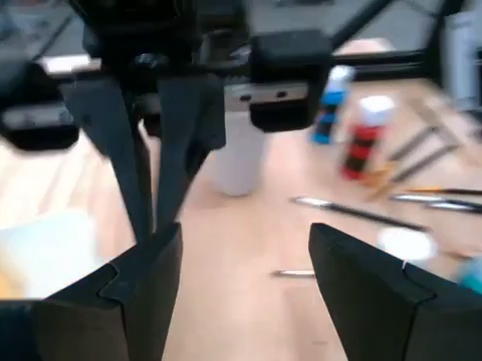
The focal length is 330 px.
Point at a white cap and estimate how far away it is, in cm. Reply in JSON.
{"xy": [378, 105], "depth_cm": 33.7}
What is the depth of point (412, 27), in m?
2.928
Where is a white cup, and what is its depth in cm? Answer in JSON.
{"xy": [234, 163], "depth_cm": 33.4}
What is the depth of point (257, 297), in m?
0.292
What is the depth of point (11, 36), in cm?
289.0
